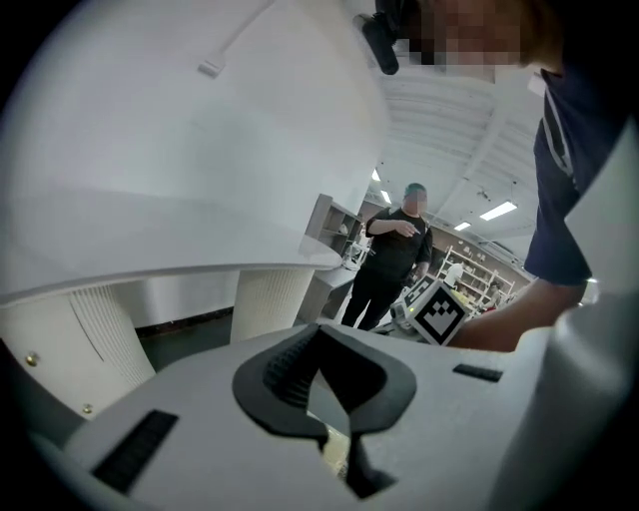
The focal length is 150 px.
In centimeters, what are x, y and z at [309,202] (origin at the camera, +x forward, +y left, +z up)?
(113.2, 9.0, 39.2)

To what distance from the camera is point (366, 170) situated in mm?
1662

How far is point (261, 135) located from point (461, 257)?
6.184 m

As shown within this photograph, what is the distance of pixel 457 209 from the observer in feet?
9.936

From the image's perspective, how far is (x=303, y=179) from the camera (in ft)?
3.219

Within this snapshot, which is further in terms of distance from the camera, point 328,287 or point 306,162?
point 328,287

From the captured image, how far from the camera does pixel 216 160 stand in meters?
0.528

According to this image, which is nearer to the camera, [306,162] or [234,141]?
[234,141]

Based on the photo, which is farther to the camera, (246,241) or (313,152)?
(313,152)

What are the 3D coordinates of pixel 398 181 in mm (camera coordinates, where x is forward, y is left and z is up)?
(3457, -2024, 1859)

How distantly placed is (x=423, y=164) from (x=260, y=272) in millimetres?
3291

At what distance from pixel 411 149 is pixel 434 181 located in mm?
1030

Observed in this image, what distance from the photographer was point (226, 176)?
0.598 m

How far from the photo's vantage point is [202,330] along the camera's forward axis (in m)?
0.738

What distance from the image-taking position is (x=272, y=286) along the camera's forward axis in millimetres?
474

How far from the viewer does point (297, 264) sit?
36.4 cm

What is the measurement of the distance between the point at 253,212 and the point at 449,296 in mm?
893
